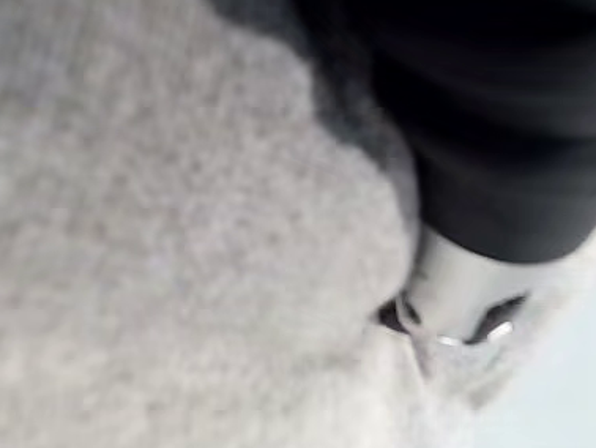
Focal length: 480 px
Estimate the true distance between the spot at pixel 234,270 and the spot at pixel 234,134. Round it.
2 cm

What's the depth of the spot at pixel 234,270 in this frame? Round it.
7 cm

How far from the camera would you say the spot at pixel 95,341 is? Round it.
7 cm

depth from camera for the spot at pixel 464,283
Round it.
8 cm

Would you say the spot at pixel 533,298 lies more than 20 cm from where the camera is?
No

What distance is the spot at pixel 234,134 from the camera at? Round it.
7 cm

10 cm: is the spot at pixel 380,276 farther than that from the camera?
No

